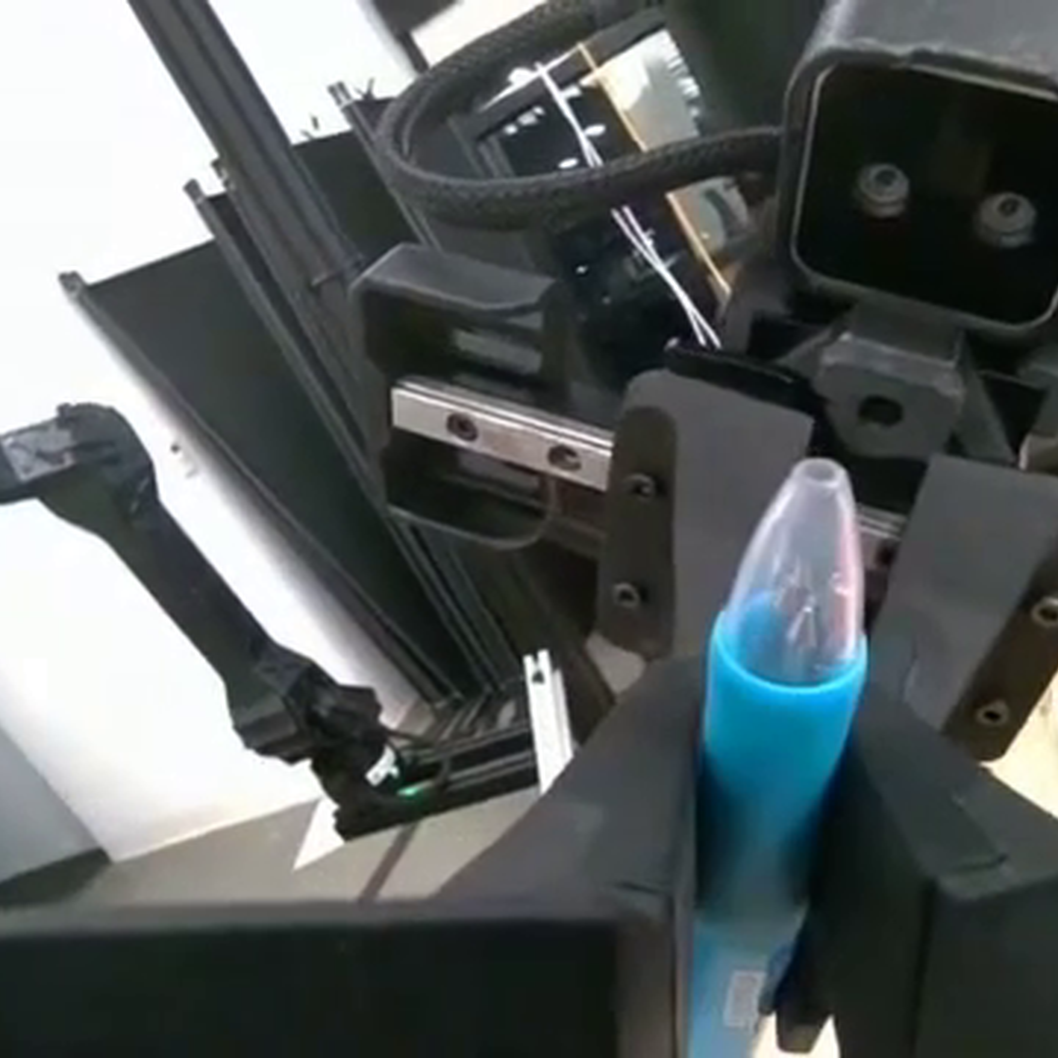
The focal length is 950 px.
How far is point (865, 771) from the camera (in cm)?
7.5
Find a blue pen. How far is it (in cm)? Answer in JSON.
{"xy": [789, 630], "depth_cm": 7.6}
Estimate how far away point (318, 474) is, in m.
3.09
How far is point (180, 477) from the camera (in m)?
3.04
